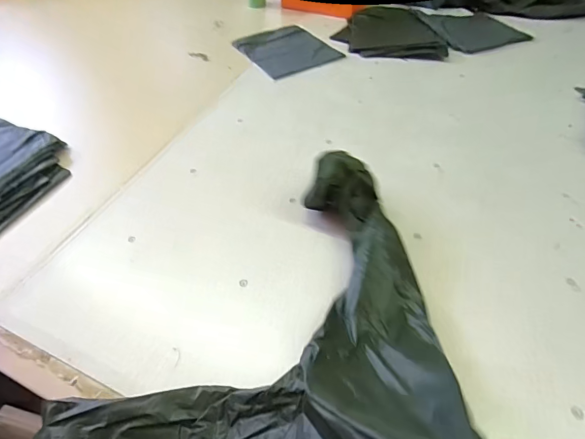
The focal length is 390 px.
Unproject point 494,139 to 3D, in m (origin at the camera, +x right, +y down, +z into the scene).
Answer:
(0.456, -0.183, 0.920)

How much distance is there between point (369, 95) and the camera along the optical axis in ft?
3.565

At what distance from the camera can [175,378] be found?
1.774 feet

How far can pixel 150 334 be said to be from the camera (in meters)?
0.587

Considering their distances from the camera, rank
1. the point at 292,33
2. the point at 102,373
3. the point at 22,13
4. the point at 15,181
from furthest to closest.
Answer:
1. the point at 22,13
2. the point at 292,33
3. the point at 15,181
4. the point at 102,373

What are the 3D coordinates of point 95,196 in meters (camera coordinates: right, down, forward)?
(-0.418, -0.048, 0.784)

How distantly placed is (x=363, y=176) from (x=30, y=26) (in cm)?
192.3

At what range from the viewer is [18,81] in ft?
5.810

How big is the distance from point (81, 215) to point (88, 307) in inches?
8.87

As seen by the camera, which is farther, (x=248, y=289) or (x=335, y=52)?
(x=335, y=52)

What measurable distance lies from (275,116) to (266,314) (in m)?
0.576

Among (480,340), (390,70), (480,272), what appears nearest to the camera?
(480,340)

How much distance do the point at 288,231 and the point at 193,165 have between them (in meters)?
0.291

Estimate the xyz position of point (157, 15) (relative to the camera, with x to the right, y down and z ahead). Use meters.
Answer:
(-0.732, -1.106, 2.033)

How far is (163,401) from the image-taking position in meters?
0.495

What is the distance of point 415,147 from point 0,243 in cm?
89.5

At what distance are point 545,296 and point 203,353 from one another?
544mm

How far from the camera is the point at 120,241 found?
71.3 cm

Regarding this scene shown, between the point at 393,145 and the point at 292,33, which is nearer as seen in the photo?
the point at 393,145

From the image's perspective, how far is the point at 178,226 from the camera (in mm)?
741

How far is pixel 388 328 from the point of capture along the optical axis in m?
0.576

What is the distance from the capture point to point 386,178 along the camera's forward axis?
0.850 m

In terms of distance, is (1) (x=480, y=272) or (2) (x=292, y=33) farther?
(2) (x=292, y=33)
